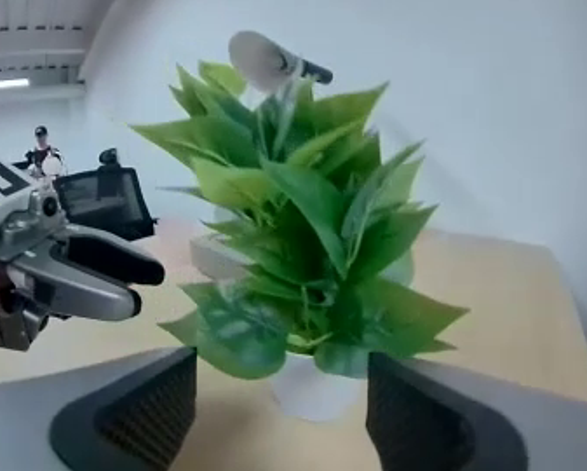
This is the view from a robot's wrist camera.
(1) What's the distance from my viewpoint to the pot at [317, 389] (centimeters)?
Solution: 18.6 cm
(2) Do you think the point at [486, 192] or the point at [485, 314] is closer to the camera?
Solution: the point at [485, 314]
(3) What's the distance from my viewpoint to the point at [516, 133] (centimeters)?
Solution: 50.6 cm
